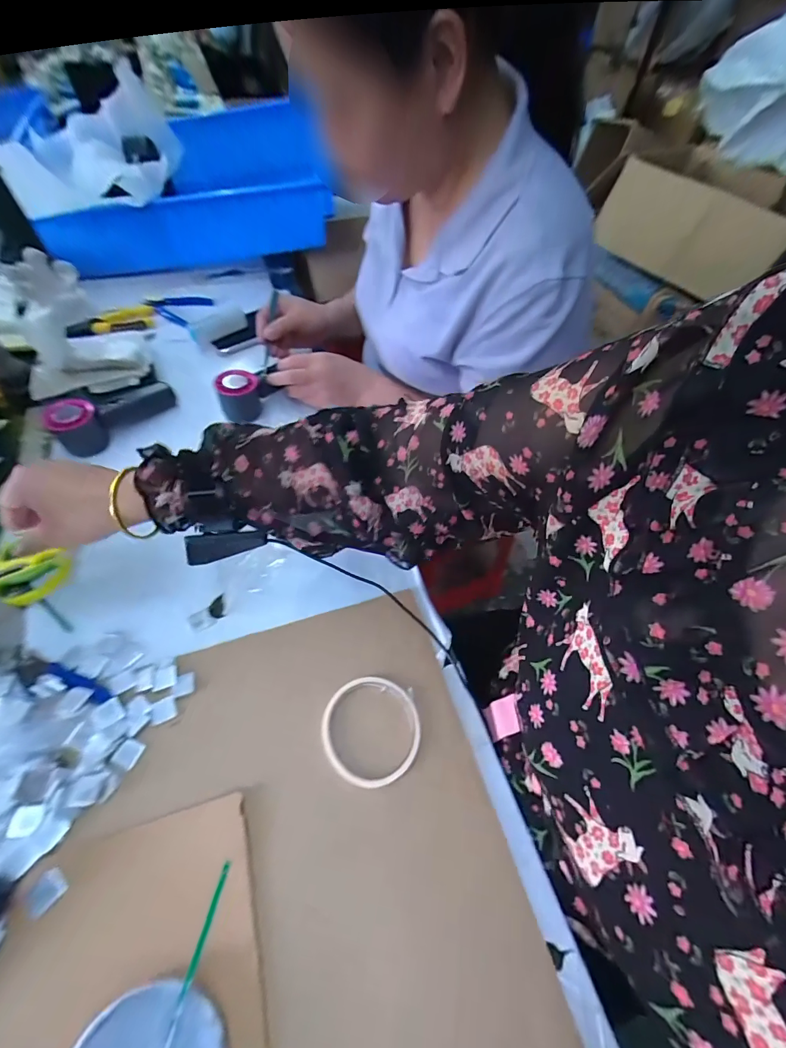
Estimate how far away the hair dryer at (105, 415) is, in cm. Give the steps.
Endpoints: (44, 427), (176, 403)
Actual size ≈ 18.4 cm
Apparent size = √((176 − 44)² + (427 − 403)²) = 134 px
Focal length ≈ 410 px
Depth = focal length × actual size / apparent size = 410 × 18.4 / 134 = 56.3 cm
